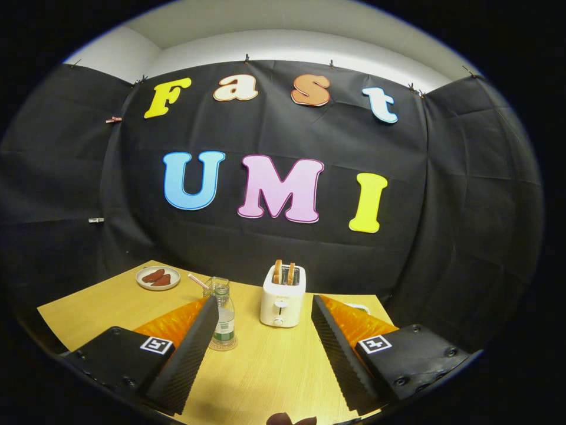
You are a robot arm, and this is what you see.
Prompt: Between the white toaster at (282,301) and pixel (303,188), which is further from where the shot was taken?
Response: Pixel (303,188) is farther.

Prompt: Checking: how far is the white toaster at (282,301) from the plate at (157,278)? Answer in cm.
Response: Roughly 55.5 cm.

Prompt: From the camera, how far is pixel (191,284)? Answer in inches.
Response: Estimated at 26.5 in.

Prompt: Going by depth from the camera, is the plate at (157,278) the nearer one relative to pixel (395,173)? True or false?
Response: true

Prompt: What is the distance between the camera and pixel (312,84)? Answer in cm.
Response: 74.9 cm.

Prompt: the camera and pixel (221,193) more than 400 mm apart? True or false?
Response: true

